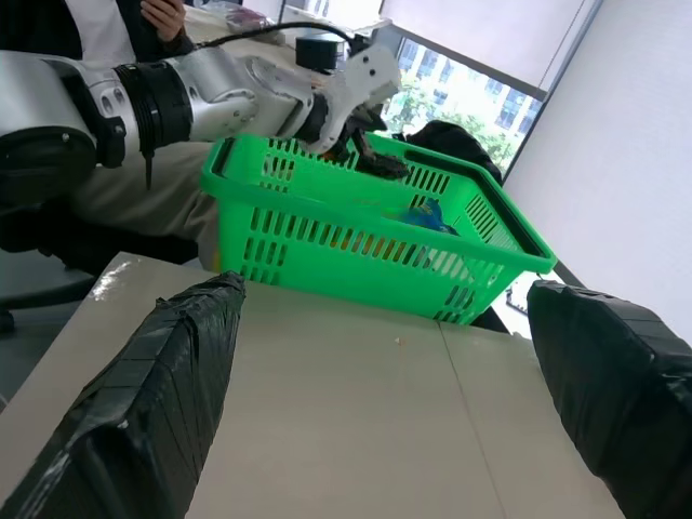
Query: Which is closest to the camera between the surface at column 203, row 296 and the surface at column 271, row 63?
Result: That's the surface at column 203, row 296.
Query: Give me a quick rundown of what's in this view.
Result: A green plastic basket sits at the far edge of a beige tabletop, with a silver and black robot arm reaching over it from the left. Two black-wrapped gripper fingers frame the bottom of the shot. Someone is seated behind the arm, and there's a window with a partly lowered blind in the background.
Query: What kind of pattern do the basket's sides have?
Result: Rows of slotted openings
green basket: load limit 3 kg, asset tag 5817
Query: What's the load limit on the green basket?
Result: The green basket's load limit is 3 kg.
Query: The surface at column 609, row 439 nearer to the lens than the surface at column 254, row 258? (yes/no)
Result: yes
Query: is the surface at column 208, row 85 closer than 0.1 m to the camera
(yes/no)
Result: no
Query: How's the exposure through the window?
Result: Very bright, partly washed out
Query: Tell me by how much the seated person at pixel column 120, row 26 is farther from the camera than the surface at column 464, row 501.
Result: Something like 0.493 m.
